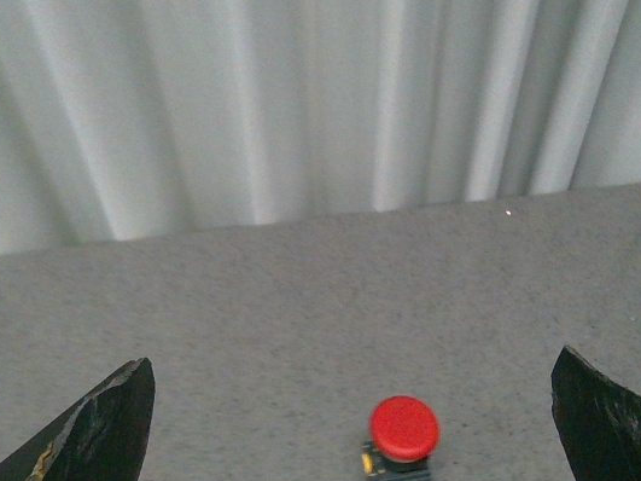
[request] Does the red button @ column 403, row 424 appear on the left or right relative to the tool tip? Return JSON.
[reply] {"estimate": "right"}
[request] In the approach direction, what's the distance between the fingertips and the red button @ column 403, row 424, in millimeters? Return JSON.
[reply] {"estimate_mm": 106}
